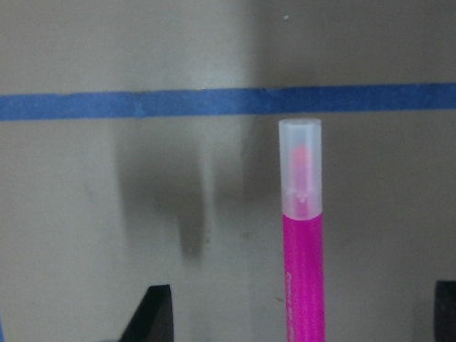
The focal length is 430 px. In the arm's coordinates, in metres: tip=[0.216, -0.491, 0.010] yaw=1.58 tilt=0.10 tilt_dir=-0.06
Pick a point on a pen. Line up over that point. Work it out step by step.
Pen: pixel (301, 266)
Where the gripper would land: (299, 281)
Gap right in the picture ≈ 0.001 m
Gap up in the picture ≈ 0.006 m
Picture right, in the arm's axes = (cos(yaw), sin(yaw)) = (cos(1.58), sin(1.58)) = (-0.009, 1.000)
Picture up, in the arm's axes = (-sin(yaw), cos(yaw)) = (-1.000, -0.009)
Move = gap right * picture right + gap up * picture up = 0.001 * (-0.009, 1.000) + 0.006 * (-1.000, -0.009) = (-0.006, 0.001) m
New position = tip + move = (0.216, -0.491) + (-0.006, 0.001) = (0.210, -0.490) m
Distance to move = sqrt((-0.006)^2 + 0.001^2) = 0.006 m
Already lined up (within 0.02 m)? 0.006 < 0.02, so yes
